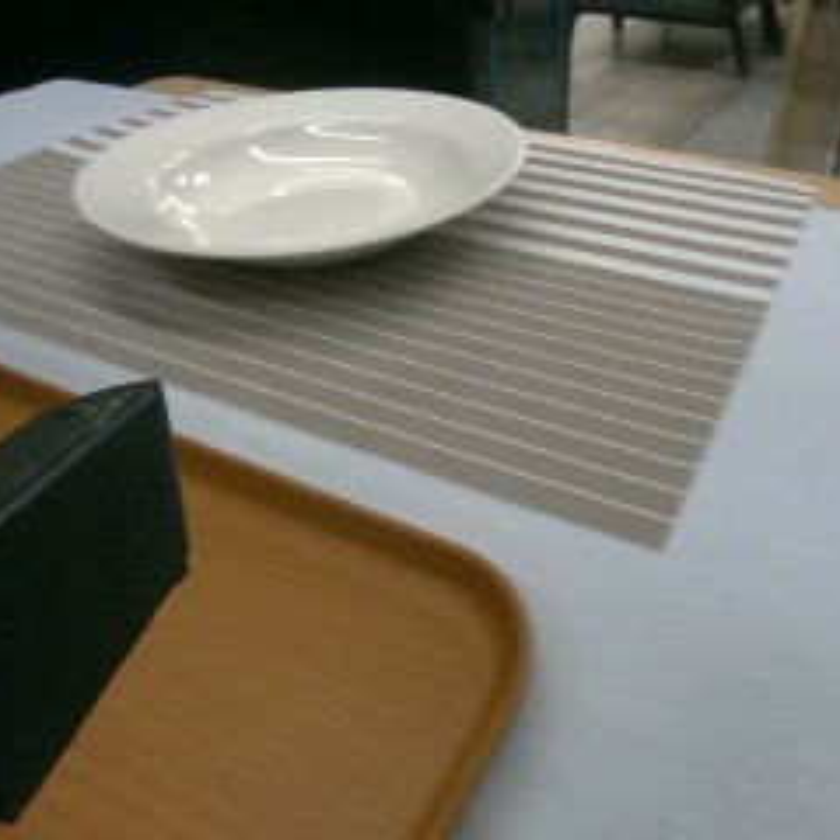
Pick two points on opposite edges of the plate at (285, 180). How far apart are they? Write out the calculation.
Physical span: about 20.1 cm
Edge pixels: (74, 201), (524, 156)
Span in pixels = sqrt((524 - 74)^2 + (201 - 156)^2) = 452 px
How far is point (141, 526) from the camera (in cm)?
7.6
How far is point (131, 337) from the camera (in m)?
0.309
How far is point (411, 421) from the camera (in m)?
0.265
